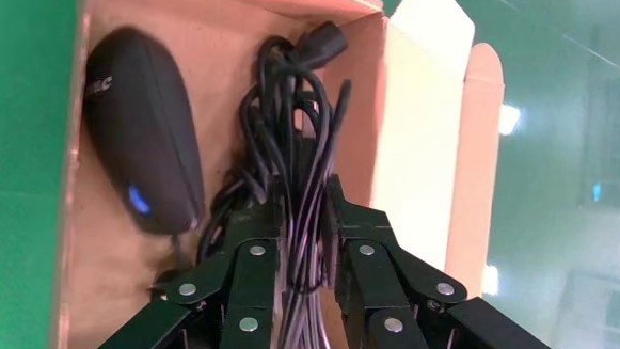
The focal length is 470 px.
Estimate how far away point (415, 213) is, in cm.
40.8
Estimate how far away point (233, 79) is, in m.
0.299
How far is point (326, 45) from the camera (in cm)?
32.1
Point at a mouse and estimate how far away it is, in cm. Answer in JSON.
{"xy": [137, 111], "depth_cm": 22.4}
